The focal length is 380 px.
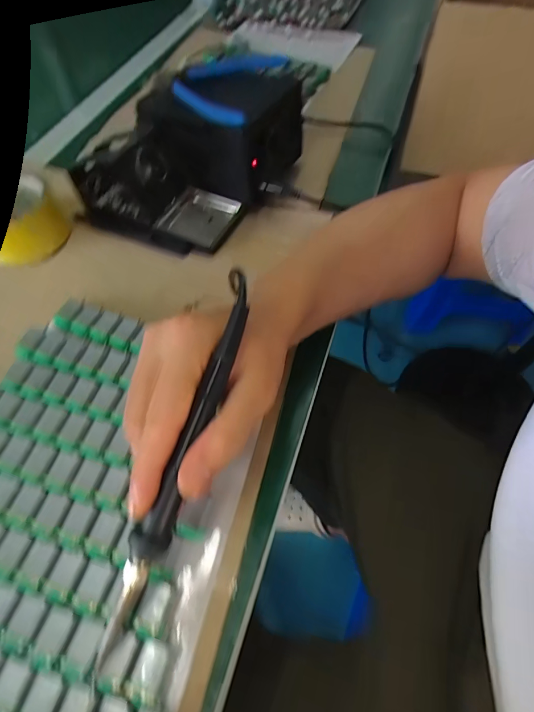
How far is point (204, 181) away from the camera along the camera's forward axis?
39.9 centimetres

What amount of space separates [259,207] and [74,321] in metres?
0.215

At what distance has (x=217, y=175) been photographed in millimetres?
387

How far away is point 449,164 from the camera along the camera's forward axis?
77.8cm

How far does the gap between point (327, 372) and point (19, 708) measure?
1.353 ft

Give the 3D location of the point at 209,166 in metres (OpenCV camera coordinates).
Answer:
(-0.059, -0.192, 0.383)

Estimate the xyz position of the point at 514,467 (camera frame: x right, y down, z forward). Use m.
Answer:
(0.187, 0.084, 0.285)

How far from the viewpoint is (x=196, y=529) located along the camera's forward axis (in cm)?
24.1

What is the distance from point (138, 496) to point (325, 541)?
75.4 cm

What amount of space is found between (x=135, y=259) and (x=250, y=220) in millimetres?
126

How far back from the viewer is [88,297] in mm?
358

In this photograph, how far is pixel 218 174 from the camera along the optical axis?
0.385 metres

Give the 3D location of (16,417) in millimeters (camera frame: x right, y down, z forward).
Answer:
(-185, 46, 279)

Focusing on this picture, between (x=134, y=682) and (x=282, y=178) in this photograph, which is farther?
(x=282, y=178)

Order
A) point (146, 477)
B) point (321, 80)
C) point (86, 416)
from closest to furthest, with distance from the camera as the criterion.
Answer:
point (146, 477), point (86, 416), point (321, 80)

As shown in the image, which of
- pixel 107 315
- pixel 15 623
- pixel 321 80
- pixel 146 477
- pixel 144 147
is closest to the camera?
pixel 146 477

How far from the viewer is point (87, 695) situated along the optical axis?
0.198 meters

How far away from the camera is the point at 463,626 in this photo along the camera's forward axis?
0.309 m

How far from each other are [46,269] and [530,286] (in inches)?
16.78

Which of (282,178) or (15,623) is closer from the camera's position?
(15,623)

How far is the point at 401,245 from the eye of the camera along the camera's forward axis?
1.022 feet

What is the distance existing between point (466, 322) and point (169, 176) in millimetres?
959

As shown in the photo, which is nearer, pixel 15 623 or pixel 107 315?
pixel 15 623
